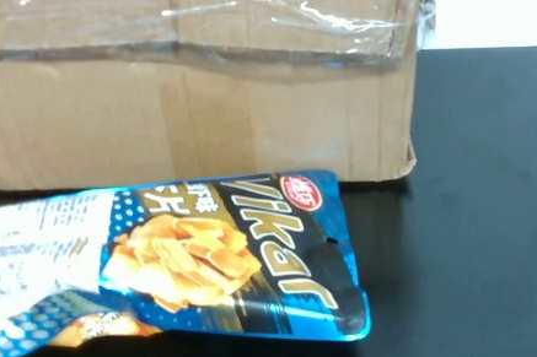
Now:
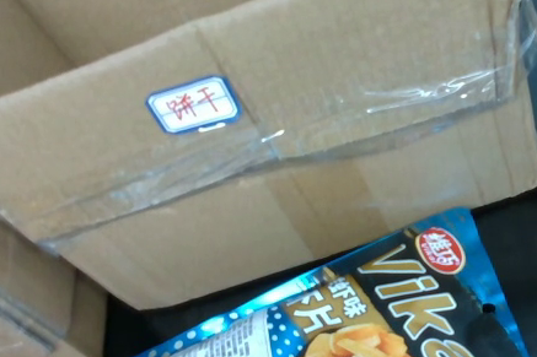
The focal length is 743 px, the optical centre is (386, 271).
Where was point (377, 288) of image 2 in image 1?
[234, 197]
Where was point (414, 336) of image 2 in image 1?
[257, 236]
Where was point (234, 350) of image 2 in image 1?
[70, 208]
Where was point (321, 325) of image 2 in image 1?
[168, 210]
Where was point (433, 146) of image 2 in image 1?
[321, 91]
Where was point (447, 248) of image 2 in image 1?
[308, 192]
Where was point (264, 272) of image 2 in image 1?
[121, 180]
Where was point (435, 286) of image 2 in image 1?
[288, 210]
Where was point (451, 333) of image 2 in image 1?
[292, 247]
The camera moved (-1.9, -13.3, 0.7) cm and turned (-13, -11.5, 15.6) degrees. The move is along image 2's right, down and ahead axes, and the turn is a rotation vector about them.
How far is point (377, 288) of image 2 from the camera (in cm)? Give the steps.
In image 1: (234, 197)
Lens distortion: small
With the camera's turn undone = (234, 197) rotated by (13, 11.5, -15.6) degrees = (343, 50)
Disparity in y = 50 − 288 = -238 px
Pixels from centre = 50 − 271 = -221 px
Depth = (focal length × move down − pixels from centre × move ahead) ÷ disparity = (743 × (-13.3) − (-221) × 0.7) ÷ (-238) = (-9881.9 − (-154.7)) ÷ (-238) = -9727.2 ÷ (-238) = 40.9 cm
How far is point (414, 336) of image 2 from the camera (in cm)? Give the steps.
In image 1: (257, 236)
Lens distortion: small
With the camera's turn undone = (257, 236) rotated by (13, 11.5, -15.6) degrees = (376, 83)
Disparity in y = 83 − 336 = -253 px
Pixels from centre = 83 − 271 = -188 px
Depth = (focal length × move down − pixels from centre × move ahead) ÷ disparity = (743 × (-13.3) − (-188) × 0.7) ÷ (-253) = (-9881.9 − (-131.6)) ÷ (-253) = -9750.3 ÷ (-253) = 38.5 cm
